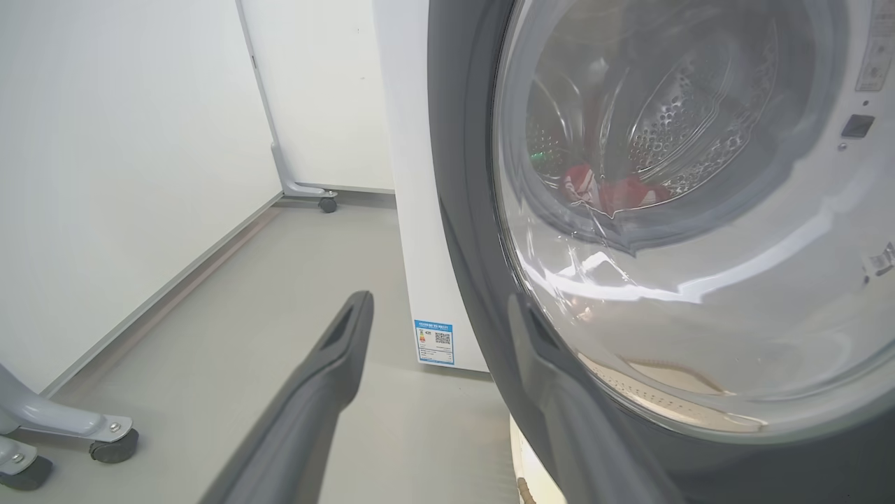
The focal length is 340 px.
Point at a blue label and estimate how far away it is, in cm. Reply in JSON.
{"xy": [434, 342], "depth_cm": 57.2}
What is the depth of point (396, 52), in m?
0.327
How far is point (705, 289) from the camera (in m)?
0.407
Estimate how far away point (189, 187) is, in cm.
79.2
